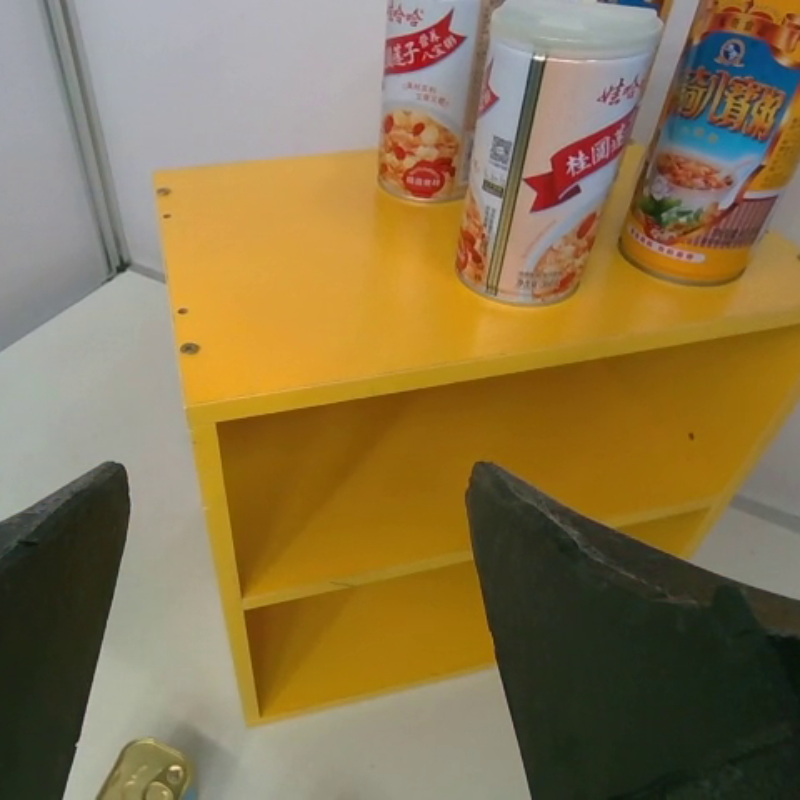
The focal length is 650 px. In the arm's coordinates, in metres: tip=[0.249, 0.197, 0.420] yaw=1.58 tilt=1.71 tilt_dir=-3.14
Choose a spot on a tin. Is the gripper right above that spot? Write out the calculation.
Tin: at (150, 770)
Spot straight below the gripper: below the image
Offset right in the image ≈ -0.110 m
Offset up in the image ≈ 0.052 m
Image right, in the arm's axes = (cos(yaw), sin(yaw)) = (cos(1.58), sin(1.58)) = (-0.009, 1.000)
Image up, in the arm's axes = (-sin(yaw), cos(yaw)) = (-1.000, -0.009)
Move = offset right · image right + offset up · image up = -0.110 · (-0.009, 1.000) + 0.052 · (-1.000, -0.009) = (-0.051, -0.110) m
New position = tip + move = (0.249, 0.197) + (-0.051, -0.110) = (0.198, 0.087) m
Distance to move = √((-0.051)² + (-0.110)²) = 0.121 m
Lined up (within 0.02 m)? 0.121 ≥ 0.02, so no
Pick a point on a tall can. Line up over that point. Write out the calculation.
Tall can: at (569, 65)
Spot straight below the gripper: below the image
Offset right in the image ≈ 0.105 m
Offset up in the image ≈ 0.170 m
Image right, in the arm's axes = (cos(yaw), sin(yaw)) = (cos(1.58), sin(1.58)) = (-0.009, 1.000)
Image up, in the arm's axes = (-sin(yaw), cos(yaw)) = (-1.000, -0.009)
Move = offset right · image right + offset up · image up = 0.105 · (-0.009, 1.000) + 0.170 · (-1.000, -0.009) = (-0.171, 0.103) m
New position = tip + move = (0.249, 0.197) + (-0.171, 0.103) = (0.078, 0.300) m
Distance to move = √((-0.171)² + 0.103²) = 0.200 m
Lined up already (within 0.02 m)? 0.200 ≥ 0.02, so no
